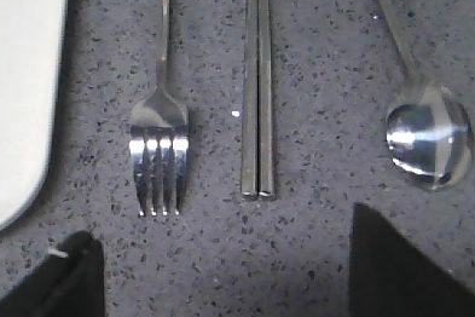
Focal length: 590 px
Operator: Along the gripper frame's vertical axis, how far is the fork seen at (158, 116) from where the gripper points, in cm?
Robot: down by 2.2 cm
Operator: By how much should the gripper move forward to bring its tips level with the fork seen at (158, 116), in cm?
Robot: approximately 14.0 cm
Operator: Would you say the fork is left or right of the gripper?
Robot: left
